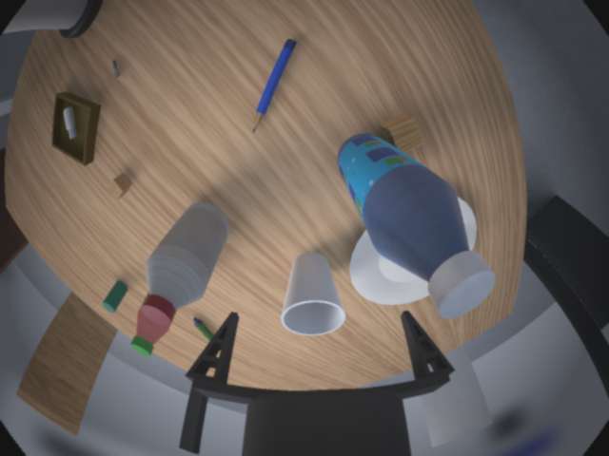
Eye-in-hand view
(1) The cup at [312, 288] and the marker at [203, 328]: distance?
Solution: The real-world distance between the cup at [312, 288] and the marker at [203, 328] is approximately 30.4 centimetres.
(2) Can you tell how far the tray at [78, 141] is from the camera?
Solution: From the look of it, the tray at [78, 141] is 19.1 centimetres from the camera.
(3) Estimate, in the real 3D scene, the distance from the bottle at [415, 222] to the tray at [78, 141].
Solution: From the bottle at [415, 222] to the tray at [78, 141] it is 41.8 centimetres.
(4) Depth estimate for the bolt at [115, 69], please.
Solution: The bolt at [115, 69] sits 14.9 centimetres from the camera.
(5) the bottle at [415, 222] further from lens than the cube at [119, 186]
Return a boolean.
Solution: false
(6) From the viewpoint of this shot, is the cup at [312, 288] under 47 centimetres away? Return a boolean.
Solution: true
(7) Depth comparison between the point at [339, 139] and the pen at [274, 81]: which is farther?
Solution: Between the point at [339, 139] and the pen at [274, 81], the one lying at greater depth is the point at [339, 139].
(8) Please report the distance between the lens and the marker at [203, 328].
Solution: From the viewpoint of this photo, the marker at [203, 328] is 39.7 centimetres away.
